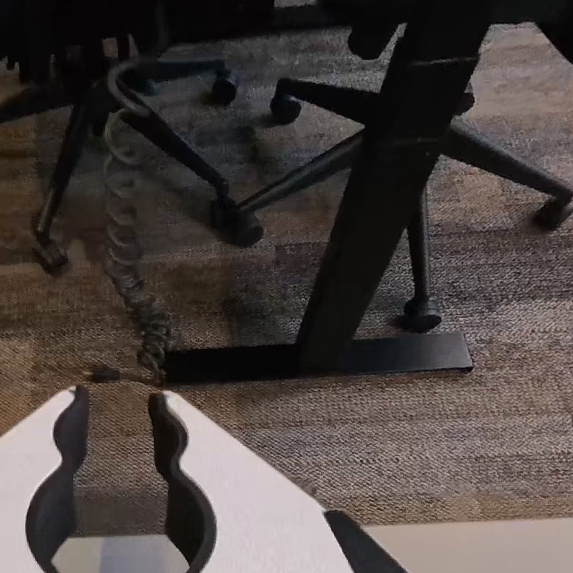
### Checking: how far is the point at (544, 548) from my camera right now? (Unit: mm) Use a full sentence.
From where the picture was taken, the point at (544, 548) is about 170 mm away.

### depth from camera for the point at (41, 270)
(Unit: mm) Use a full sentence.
The depth of the point at (41, 270) is 1244 mm.

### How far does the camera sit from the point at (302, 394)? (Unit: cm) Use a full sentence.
In camera coordinates, the point at (302, 394) has a depth of 114.4 cm.

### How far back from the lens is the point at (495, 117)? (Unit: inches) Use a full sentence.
From the viewpoint of this photo, the point at (495, 117) is 66.5 in away.

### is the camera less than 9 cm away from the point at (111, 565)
No

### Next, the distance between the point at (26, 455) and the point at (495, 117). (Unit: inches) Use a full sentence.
From the point at (26, 455) to the point at (495, 117) it is 67.0 in.

